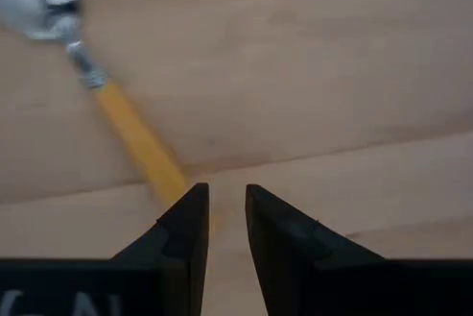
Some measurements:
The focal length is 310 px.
Quick check: fingertips to the spoon seen at column 128, row 128, along the approach axis, how far in m? Answer in JSON. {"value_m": 0.065}
The yellow handle seen at column 166, row 178 is on the left or the right of the end effector? Answer in JSON. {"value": "left"}
Estimate the vertical offset, in the gripper's own frame, from the end-effector axis to the spoon seen at column 128, row 128. I need it in m. Answer in JSON. Positive means down. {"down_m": -0.007}
How far is the yellow handle seen at column 166, row 178 from where the picture was taken in m? Answer in JSON. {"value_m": 0.169}
